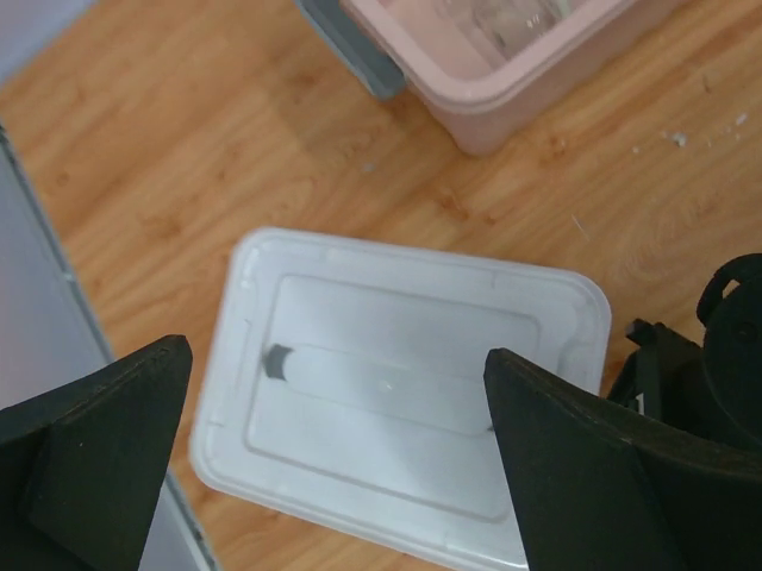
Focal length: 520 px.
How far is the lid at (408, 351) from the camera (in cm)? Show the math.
Actual size ~ 22.7 cm
Endpoints: (365, 538), (432, 251)
Size in the image = sqrt((432 - 365)**2 + (538 - 251)**2) = 295 px
Depth = focal length * actual size / size in the image = 520 * 22.7 / 295 = 40.0 cm
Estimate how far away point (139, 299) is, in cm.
47.5
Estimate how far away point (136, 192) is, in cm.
49.3
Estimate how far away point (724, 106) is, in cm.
36.5
